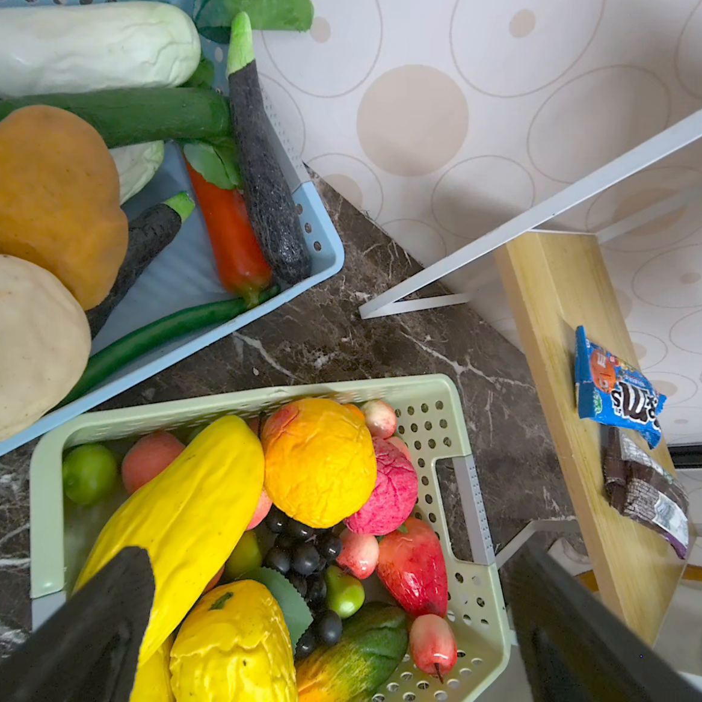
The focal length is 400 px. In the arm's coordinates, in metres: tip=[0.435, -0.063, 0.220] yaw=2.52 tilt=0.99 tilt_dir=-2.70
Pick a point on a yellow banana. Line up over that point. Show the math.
Yellow banana: pixel (193, 499)
Going straight down, the gripper lands at: (167, 542)
Gap right in the picture: about 0.010 m
Gap up in the picture: about 0.017 m
Picture right, in the arm's axes = (cos(yaw), sin(yaw)) = (cos(2.52), sin(2.52)) = (-0.813, 0.582)
Picture up, in the arm's axes = (-sin(yaw), cos(yaw)) = (-0.582, -0.813)
Move = gap right * picture right + gap up * picture up = 0.010 * (-0.813, 0.582) + 0.017 * (-0.582, -0.813) = (-0.018, -0.008) m
New position = tip + move = (0.435, -0.063) + (-0.018, -0.008) = (0.417, -0.071) m
Distance to move = sqrt((-0.018)^2 + (-0.008)^2) = 0.01970 m
Already lined up (within 0.02 m)? 0.01970 < 0.02, so yes
